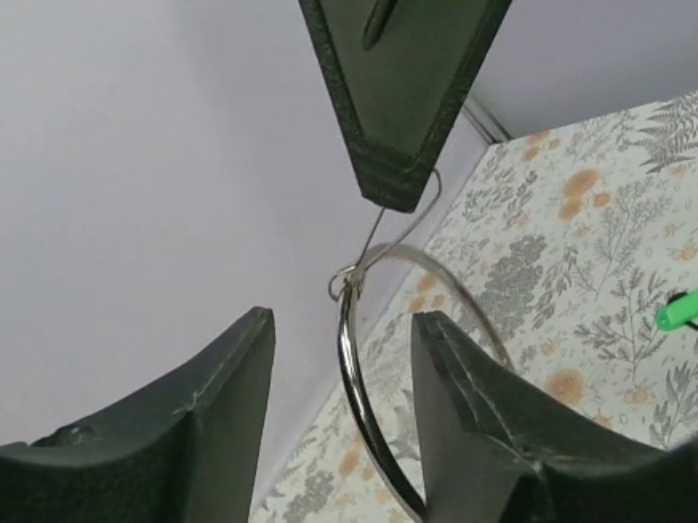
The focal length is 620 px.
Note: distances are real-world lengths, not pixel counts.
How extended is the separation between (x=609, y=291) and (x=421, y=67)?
487 millimetres

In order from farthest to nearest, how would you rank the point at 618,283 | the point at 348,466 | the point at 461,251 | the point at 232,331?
the point at 461,251, the point at 348,466, the point at 618,283, the point at 232,331

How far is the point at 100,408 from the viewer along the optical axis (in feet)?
2.248

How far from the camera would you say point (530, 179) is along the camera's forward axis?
2.582 feet

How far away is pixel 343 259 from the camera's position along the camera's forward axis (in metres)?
0.845

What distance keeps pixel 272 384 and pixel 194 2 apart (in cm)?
48.0

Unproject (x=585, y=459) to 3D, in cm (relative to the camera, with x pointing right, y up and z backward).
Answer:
(2.4, -2.0, -6.4)

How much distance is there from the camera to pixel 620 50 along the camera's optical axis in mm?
731

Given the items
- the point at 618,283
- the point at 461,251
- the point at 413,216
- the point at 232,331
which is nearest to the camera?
the point at 232,331

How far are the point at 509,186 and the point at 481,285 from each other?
0.573 feet

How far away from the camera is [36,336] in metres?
0.654

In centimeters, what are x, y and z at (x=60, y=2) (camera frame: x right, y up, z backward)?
(-31.4, 28.2, -66.6)

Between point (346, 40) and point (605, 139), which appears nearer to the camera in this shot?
point (346, 40)

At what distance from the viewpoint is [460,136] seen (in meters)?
0.943

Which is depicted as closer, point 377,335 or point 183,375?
point 183,375

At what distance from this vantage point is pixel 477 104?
93.9 cm

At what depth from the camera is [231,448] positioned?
0.333ft

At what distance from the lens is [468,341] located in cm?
11.7

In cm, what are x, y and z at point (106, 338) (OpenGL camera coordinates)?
(-26.8, -8.5, -69.0)

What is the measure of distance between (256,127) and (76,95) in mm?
212

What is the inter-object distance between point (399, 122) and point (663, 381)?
1.353 ft

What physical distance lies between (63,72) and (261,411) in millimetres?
654

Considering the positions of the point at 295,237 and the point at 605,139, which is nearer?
the point at 605,139
